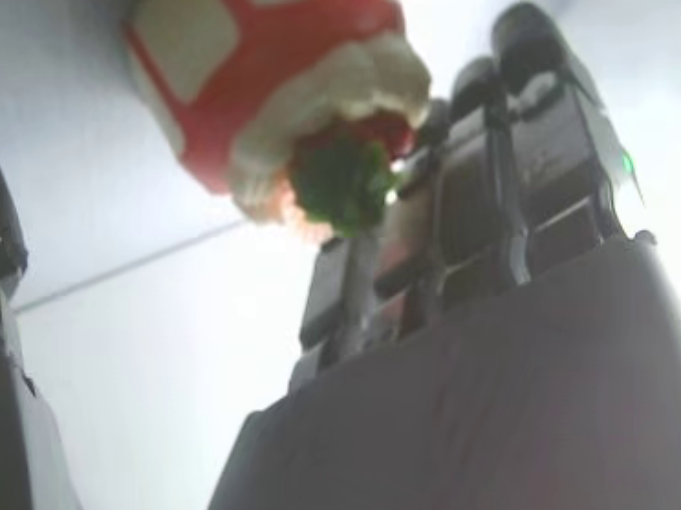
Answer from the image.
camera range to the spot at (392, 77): 13.5cm
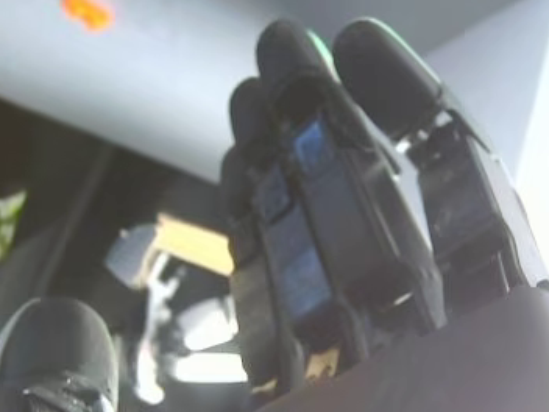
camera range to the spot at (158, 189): 94.3cm
